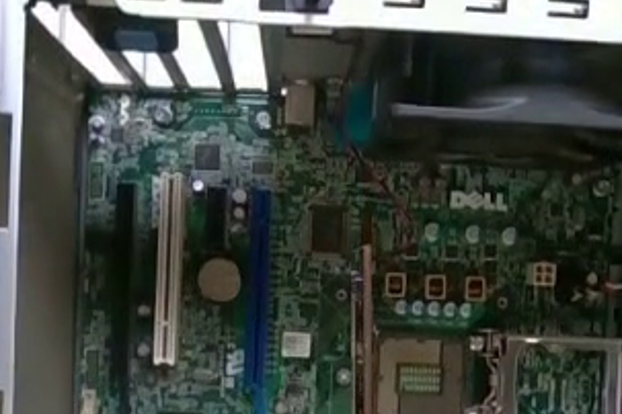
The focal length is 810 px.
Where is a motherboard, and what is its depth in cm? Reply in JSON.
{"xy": [230, 212], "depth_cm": 37.0}
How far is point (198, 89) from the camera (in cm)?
36.9
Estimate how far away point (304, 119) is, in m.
0.347
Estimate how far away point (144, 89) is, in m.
0.368
